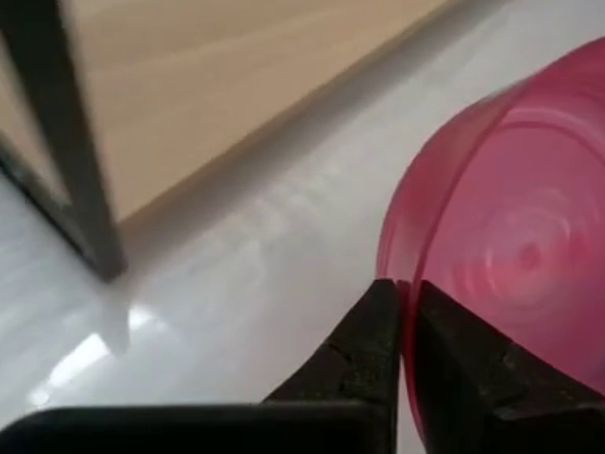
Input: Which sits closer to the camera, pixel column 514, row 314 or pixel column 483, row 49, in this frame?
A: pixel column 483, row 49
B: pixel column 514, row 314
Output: B
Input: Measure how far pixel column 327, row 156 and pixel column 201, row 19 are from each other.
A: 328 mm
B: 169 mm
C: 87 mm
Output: C
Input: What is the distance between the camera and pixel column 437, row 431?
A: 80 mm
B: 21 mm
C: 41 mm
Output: A
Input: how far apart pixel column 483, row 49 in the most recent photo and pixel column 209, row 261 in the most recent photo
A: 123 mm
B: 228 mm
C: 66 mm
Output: B
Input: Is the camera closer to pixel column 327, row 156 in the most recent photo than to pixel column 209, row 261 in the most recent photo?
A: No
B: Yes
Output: A
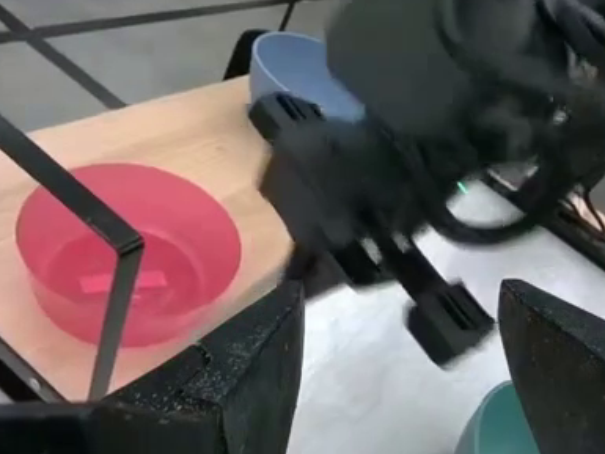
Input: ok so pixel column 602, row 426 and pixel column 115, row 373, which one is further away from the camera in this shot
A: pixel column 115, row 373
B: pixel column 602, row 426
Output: A
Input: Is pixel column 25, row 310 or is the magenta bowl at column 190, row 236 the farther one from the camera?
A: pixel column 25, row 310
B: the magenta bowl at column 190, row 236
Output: B
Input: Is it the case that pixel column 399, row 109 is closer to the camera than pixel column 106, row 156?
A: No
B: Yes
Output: B
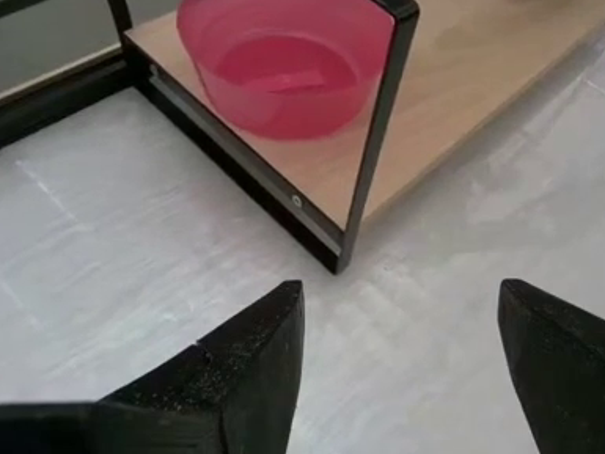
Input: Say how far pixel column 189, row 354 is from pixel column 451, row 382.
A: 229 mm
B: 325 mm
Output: A
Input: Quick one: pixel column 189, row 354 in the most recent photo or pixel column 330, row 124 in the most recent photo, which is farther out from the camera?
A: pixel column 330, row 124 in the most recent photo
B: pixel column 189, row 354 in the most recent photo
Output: A
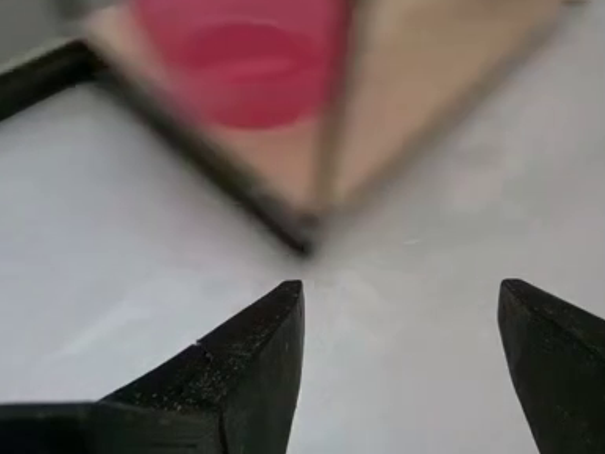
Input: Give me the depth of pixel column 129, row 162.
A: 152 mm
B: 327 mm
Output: B
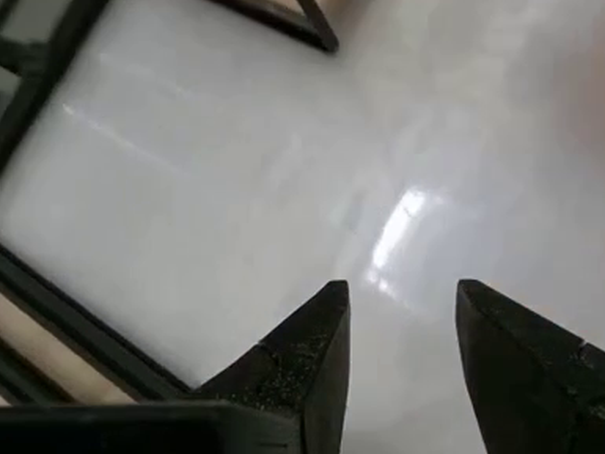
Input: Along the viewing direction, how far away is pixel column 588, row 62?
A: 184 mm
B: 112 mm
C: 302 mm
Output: C
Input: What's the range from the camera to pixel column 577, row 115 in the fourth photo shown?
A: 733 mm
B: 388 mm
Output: B
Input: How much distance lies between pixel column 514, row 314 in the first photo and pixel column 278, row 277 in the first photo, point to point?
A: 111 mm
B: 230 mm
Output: A
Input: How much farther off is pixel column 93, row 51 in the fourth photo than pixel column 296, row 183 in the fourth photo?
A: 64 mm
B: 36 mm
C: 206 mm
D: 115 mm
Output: A
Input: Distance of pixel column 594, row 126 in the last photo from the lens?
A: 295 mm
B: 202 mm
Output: A
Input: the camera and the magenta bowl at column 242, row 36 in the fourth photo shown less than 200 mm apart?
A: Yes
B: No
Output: B
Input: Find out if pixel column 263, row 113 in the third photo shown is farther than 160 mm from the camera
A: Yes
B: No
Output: A
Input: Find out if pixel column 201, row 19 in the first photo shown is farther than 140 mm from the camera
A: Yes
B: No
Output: A
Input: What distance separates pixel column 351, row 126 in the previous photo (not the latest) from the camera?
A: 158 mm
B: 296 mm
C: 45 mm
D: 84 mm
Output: B
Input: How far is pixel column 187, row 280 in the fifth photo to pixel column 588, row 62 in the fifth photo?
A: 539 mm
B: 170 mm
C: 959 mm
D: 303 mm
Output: D
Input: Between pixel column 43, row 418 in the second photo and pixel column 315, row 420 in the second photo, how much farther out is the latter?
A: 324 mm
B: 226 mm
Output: A
